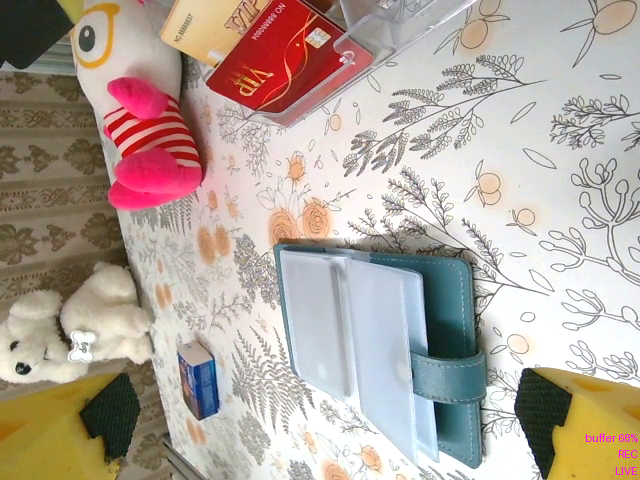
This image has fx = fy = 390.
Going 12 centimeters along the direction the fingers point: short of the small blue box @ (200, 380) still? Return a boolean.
True
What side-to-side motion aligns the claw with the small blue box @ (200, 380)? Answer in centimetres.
Left 14 centimeters
